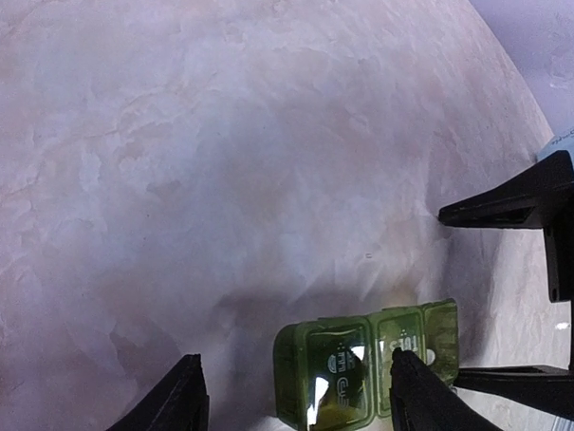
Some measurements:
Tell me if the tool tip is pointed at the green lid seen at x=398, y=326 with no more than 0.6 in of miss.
no
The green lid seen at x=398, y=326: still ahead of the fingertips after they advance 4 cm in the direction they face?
no
